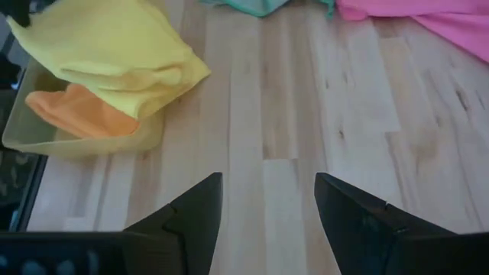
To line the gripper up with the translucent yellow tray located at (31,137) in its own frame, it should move 30.3 cm left and 5.9 cm down.
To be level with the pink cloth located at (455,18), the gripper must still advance 28.0 cm.
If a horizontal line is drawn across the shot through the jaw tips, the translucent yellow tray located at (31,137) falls above it.
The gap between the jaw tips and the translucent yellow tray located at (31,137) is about 37.7 cm.
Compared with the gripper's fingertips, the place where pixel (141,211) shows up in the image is lower.
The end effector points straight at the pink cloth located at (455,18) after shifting 27.7 cm right and 9.2 cm up.
